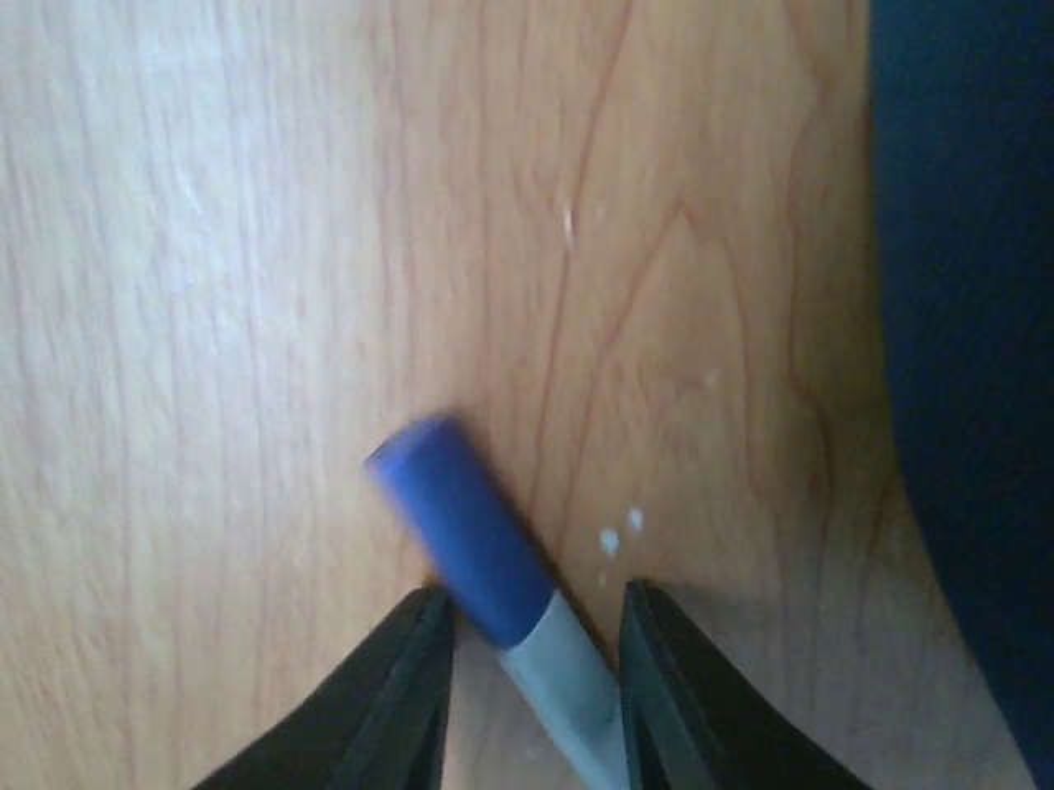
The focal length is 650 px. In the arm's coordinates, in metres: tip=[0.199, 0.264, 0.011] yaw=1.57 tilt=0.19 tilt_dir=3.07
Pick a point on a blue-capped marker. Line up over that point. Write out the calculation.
Blue-capped marker: at (470, 535)
Spot straight below the gripper: (535, 622)
Offset right in the picture ≈ -0.008 m
Offset up in the picture ≈ 0.018 m
Picture right, in the arm's axes = (cos(yaw), sin(yaw)) = (cos(1.57), sin(1.57)) = (0.001, 1.000)
Picture up, in the arm's axes = (-sin(yaw), cos(yaw)) = (-1.000, 0.001)
Move = offset right * picture right + offset up * picture up = -0.008 * (0.001, 1.000) + 0.018 * (-1.000, 0.001) = (-0.018, -0.008) m
New position = tip + move = (0.199, 0.264) + (-0.018, -0.008) = (0.181, 0.256) m
Distance to move = sqrt((-0.018)^2 + (-0.008)^2) = 0.01970 m
Lined up before moving (within 0.02 m)? 0.01970 < 0.02, so yes
